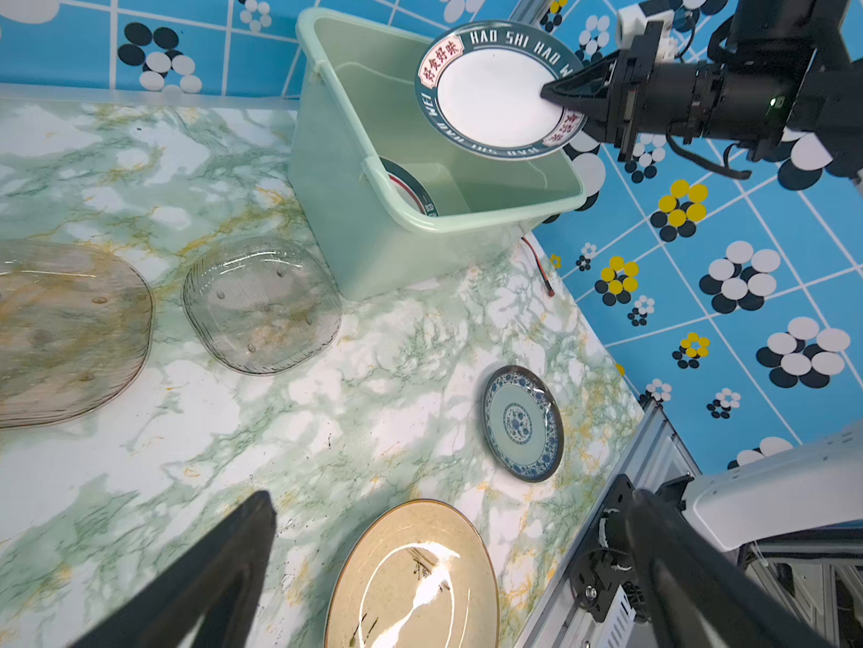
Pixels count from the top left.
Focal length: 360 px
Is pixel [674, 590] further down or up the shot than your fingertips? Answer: down
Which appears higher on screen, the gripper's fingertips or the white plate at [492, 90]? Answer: the white plate at [492, 90]
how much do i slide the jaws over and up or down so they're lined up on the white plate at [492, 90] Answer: right 51 millimetres, then up 104 millimetres
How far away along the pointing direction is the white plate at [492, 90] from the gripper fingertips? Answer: 379 millimetres
